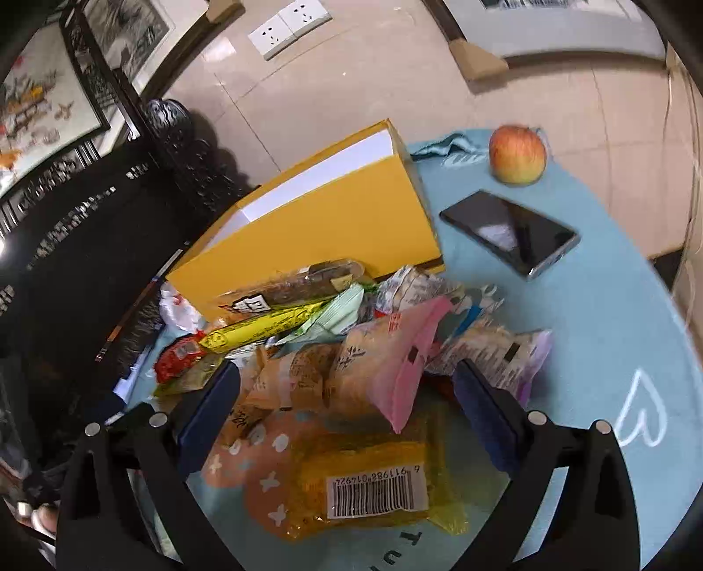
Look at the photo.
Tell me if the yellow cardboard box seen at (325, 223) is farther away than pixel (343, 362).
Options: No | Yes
Yes
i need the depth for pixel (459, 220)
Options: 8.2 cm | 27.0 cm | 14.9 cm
27.0 cm
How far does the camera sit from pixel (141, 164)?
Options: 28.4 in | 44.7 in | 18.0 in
18.0 in
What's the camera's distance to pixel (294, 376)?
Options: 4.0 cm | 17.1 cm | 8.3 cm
17.1 cm
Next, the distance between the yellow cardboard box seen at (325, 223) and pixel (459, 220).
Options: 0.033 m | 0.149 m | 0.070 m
0.149 m
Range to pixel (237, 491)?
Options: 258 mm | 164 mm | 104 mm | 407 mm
164 mm
